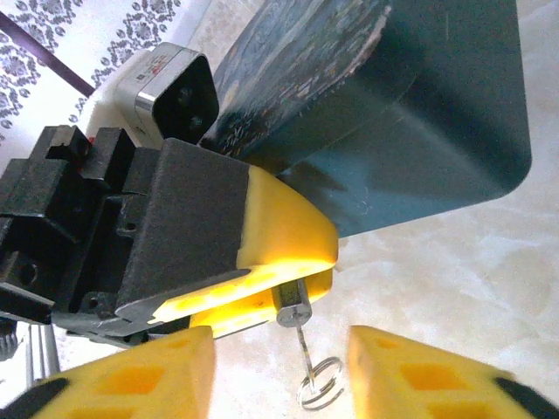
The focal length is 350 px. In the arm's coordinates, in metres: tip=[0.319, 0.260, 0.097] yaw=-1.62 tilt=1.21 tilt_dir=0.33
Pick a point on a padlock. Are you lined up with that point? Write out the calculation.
Padlock: pixel (292, 303)
Going straight down, the gripper lands at: (421, 378)
Offset right in the image: about -0.010 m
Offset up in the image: about 0.018 m
Image right, in the arm's axes = (cos(yaw), sin(yaw)) = (cos(-1.62), sin(-1.62)) = (-0.049, -0.999)
Image up, in the arm's axes = (-sin(yaw), cos(yaw)) = (0.999, -0.049)
Move = offset right * image right + offset up * image up = -0.010 * (-0.049, -0.999) + 0.018 * (0.999, -0.049) = (0.018, 0.009) m
Goal = tip + move = (0.319, 0.260) + (0.018, 0.009) = (0.337, 0.269) m
Length of the move = sqrt(0.018^2 + 0.009^2) = 0.02012 m
Lined up (within 0.02 m)? 0.02012 >= 0.02, so no
